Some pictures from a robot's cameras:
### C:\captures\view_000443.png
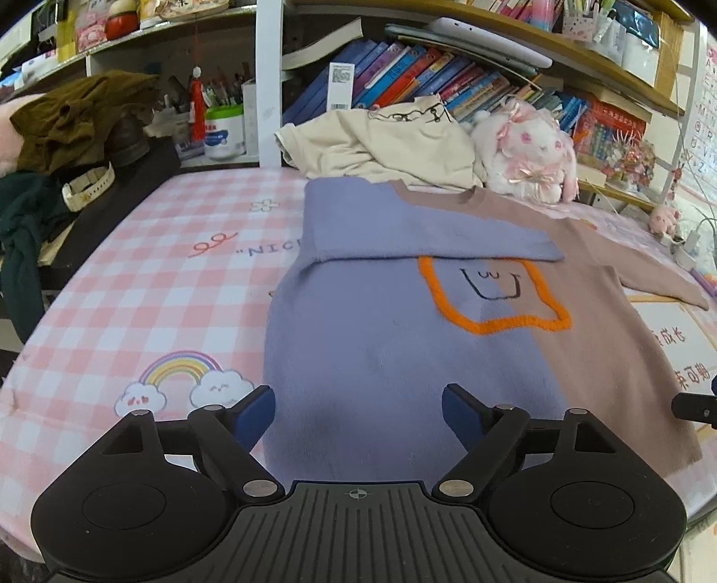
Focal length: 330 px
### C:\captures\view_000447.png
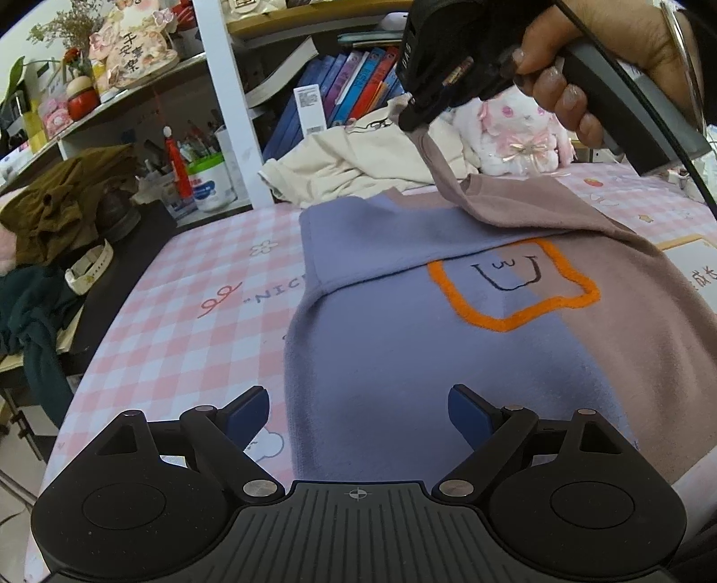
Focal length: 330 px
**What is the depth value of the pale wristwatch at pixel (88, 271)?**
36.8 cm.

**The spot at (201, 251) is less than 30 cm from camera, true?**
No.

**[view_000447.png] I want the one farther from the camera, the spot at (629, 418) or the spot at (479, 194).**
The spot at (479, 194).

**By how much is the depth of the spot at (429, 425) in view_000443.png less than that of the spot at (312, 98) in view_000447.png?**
26.8 cm.

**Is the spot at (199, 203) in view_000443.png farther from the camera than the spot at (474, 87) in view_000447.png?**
Yes.

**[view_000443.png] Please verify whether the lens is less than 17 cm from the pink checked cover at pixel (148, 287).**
No.

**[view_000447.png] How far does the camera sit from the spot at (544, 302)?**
23.7 cm.

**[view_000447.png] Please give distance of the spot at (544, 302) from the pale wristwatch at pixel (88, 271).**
56.2 cm.

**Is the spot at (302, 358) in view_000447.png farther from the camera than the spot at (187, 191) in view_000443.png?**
No.

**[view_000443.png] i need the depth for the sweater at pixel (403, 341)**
24.1 cm.

